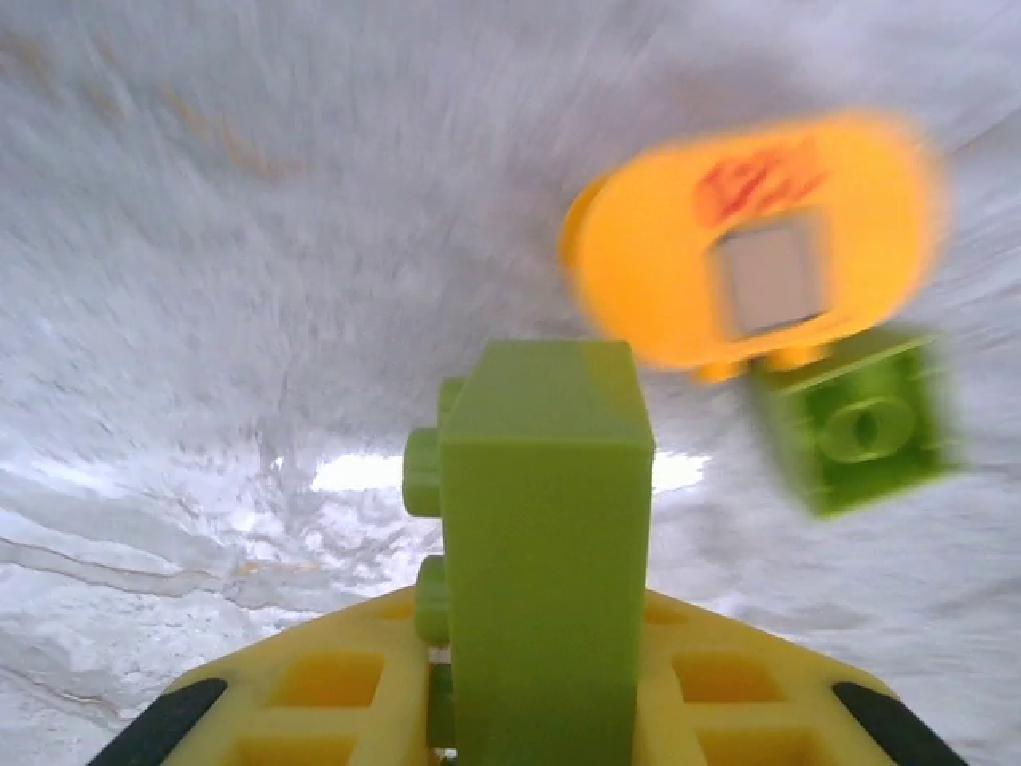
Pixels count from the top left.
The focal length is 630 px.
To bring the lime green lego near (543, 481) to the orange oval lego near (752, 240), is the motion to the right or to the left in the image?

Right

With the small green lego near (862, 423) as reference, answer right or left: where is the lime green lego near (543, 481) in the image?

Left

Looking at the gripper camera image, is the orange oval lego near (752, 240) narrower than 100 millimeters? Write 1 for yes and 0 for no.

1

